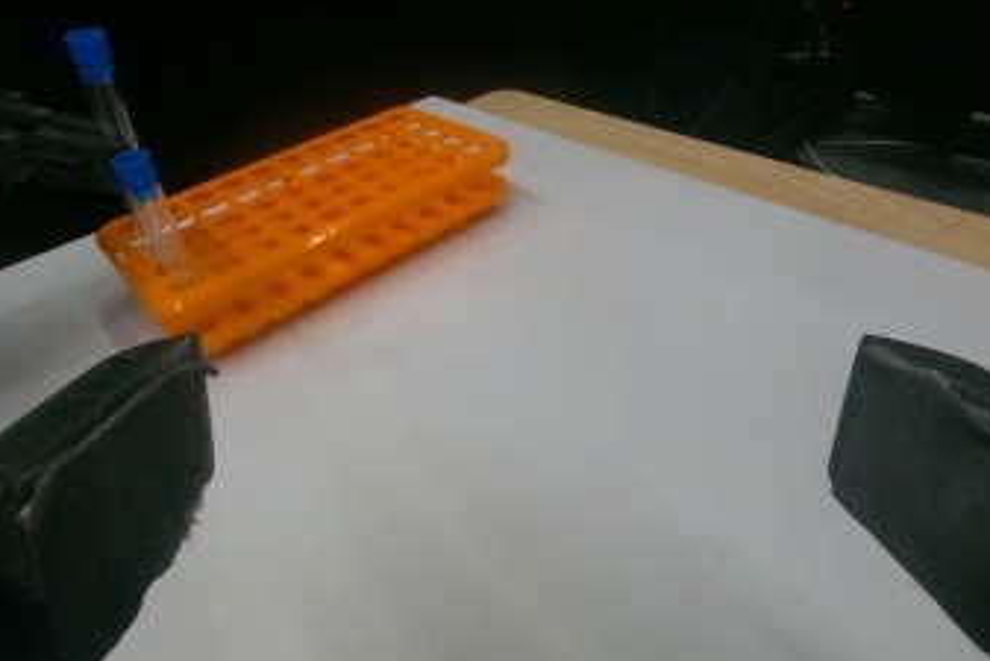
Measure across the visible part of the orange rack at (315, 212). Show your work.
Actual span: about 24.1 cm
Opposite edges: (139, 298), (499, 138)
Apparent span = sqrt((499 - 139)^2 + (298 - 138)^2) = 394 px
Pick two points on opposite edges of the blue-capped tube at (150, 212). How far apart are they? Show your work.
Actual span: about 7.3 cm
Opposite edges: (126, 150), (179, 287)
Apparent span = sqrt((179 - 126)^2 + (287 - 150)^2) = 147 px
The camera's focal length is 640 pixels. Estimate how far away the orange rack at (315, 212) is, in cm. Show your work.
Distance = focal length * actual span / apparent span = 640 * 24.1 / 394 = 39.1 cm
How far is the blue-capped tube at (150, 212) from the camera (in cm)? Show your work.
Distance = focal length * actual span / apparent span = 640 * 7.3 / 147 = 31.8 cm
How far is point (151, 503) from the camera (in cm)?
7.3
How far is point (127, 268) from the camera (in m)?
0.352
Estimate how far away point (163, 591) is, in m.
0.248
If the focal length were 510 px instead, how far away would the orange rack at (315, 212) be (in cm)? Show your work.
Distance = focal length * actual span / apparent span = 510 * 24.1 / 394 = 31.2 cm
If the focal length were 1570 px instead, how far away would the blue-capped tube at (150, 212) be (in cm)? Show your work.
Distance = focal length * actual span / apparent span = 1570 * 7.3 / 147 = 78.0 cm
